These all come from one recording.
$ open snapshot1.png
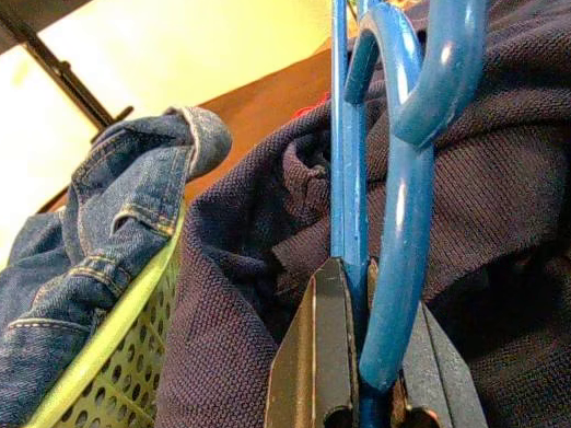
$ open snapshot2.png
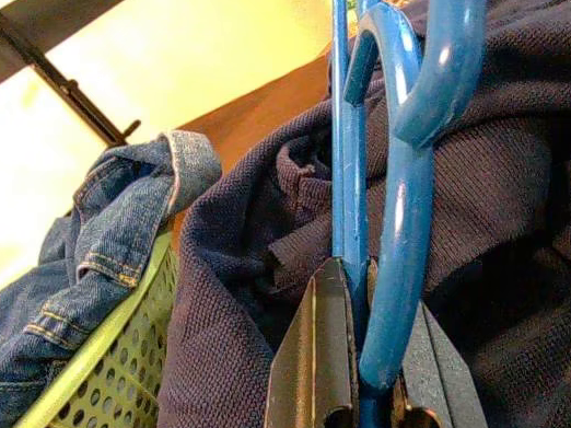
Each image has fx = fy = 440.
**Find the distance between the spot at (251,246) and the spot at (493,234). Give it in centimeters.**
Straight line: 8.2 cm.

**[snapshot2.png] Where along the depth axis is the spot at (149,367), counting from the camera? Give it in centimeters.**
Roughly 24.1 cm.

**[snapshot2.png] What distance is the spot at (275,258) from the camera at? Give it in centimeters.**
Approximately 15.0 cm.

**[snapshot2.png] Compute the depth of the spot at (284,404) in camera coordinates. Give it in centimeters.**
The camera is 6.7 cm from the spot at (284,404).

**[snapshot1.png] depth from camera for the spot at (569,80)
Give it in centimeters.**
Looks like 11.6 cm.

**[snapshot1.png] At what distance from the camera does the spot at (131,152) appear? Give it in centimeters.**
Looks like 27.2 cm.

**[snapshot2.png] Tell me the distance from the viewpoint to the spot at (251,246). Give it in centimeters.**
It's about 16.0 cm away.

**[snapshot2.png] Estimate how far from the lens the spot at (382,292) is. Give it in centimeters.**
6.3 cm, roughly.

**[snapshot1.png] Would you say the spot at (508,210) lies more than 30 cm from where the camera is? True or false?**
false

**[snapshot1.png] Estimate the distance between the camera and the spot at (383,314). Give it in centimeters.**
The depth is 6.3 cm.

